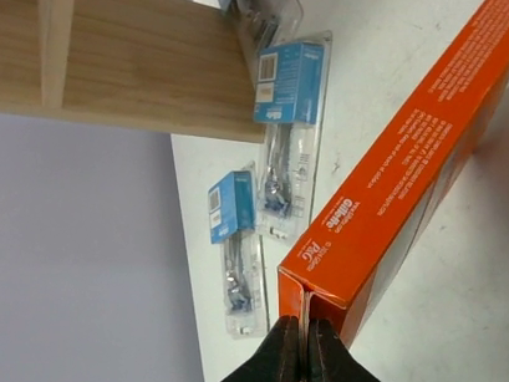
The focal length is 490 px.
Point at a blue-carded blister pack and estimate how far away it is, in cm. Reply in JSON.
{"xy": [290, 67], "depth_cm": 43.8}
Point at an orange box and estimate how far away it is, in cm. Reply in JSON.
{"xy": [340, 266], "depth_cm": 14.3}
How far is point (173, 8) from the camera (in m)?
0.553
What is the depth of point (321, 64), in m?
0.431
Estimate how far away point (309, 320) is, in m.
0.145
